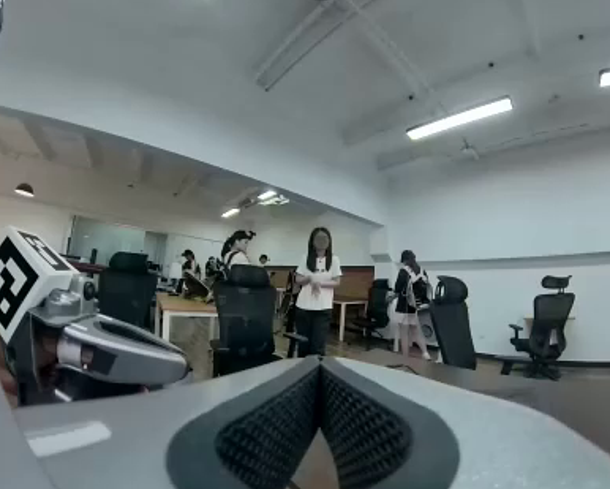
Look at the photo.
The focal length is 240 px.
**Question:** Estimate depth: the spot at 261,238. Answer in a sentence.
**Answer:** I'd estimate 5.75 m.

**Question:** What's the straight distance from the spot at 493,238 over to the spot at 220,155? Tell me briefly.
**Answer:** Looks like 3.61 m.

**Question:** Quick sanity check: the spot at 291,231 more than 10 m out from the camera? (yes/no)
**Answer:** no

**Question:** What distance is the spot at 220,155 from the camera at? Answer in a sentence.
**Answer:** The depth is 2.30 m.

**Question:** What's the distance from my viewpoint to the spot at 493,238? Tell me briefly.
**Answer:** 2.76 m from the camera.

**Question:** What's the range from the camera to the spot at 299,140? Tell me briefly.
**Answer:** Close to 2.93 m.

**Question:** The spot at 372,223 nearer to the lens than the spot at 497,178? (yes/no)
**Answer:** no

